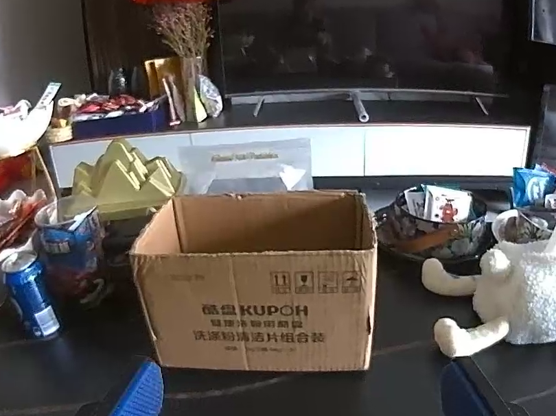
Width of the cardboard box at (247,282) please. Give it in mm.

227

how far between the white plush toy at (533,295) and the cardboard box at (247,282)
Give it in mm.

310

